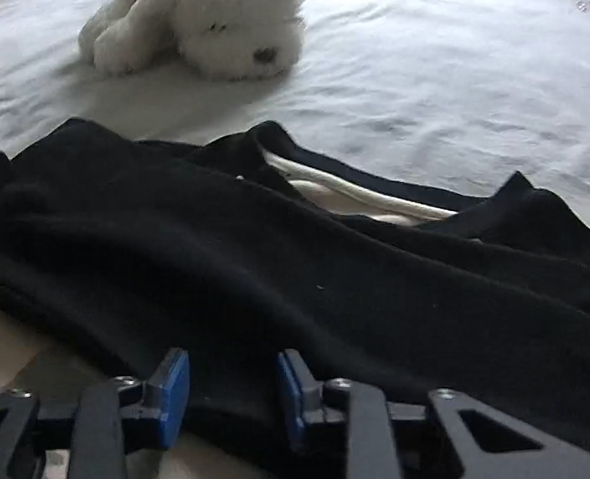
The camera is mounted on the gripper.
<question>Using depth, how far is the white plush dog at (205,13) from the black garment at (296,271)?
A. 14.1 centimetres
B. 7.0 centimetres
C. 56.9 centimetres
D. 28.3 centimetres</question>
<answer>D</answer>
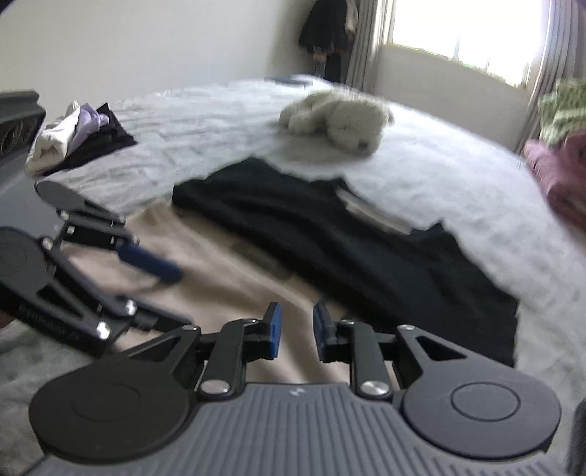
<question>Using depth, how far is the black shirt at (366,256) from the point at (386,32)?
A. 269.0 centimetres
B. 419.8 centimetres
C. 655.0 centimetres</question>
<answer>A</answer>
